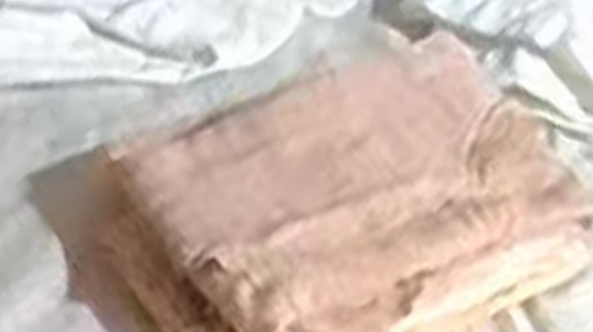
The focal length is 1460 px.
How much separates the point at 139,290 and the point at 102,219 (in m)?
0.040

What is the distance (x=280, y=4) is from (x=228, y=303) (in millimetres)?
231

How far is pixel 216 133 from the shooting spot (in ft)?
1.790

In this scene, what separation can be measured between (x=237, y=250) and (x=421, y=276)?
62 mm

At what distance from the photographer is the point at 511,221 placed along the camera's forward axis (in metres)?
0.494

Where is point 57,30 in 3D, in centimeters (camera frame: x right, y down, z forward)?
(-10.3, -5.9, 64.3)

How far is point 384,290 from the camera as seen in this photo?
18.79 inches

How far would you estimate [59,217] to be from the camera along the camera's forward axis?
0.549m

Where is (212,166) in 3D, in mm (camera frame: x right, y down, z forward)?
(-30, 0, 529)

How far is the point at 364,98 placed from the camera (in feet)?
1.779

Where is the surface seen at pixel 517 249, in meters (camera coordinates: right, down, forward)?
(0.077, 0.029, 0.501)

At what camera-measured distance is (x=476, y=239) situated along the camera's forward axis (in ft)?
1.609

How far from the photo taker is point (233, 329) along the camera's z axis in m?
0.467

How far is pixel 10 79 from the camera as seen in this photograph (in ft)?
2.024

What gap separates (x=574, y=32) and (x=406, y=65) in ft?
0.377

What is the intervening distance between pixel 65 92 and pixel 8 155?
0.146 ft

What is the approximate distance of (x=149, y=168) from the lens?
0.527 meters

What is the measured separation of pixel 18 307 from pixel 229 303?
0.296 feet
